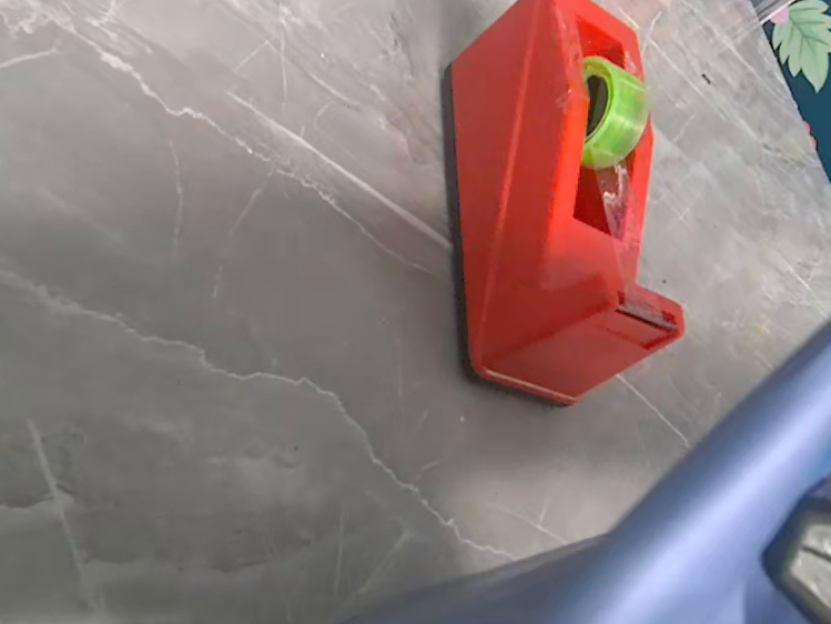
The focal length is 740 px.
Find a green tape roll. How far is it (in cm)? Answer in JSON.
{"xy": [618, 114], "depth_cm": 28.7}
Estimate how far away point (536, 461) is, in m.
0.30
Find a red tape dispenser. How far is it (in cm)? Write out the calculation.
Position in the image: (551, 106)
Opposite edges: (520, 0), (583, 393)
Size in pixels = √((583 − 520)² + (393 − 0)²) = 398 px
Real size ≈ 15.8 cm
Distance from the camera = focal length × real size / size in pixels = 740 × 15.8 / 398 = 29.4 cm
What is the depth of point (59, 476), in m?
0.20
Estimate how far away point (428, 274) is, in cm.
30.7
